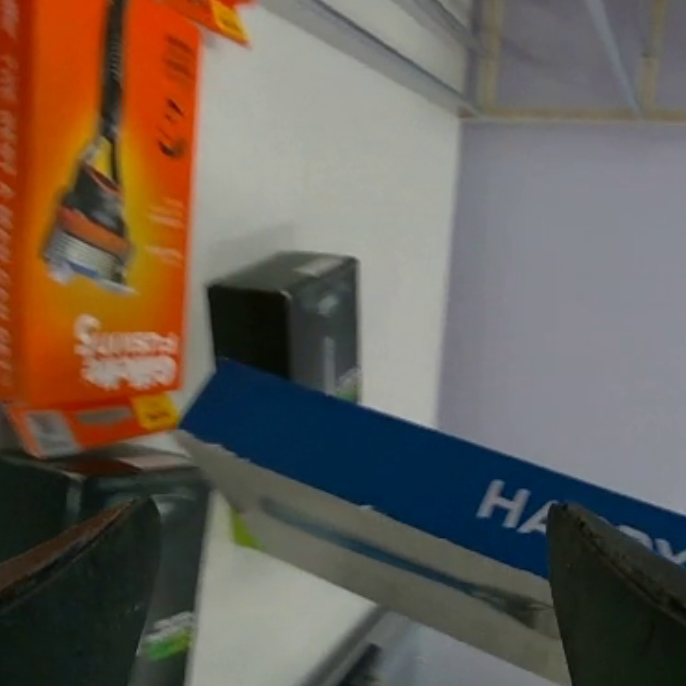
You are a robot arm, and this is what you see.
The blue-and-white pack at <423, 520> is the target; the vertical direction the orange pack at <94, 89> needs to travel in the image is down.
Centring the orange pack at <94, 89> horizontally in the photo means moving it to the right.
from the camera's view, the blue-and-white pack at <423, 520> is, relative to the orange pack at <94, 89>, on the right.
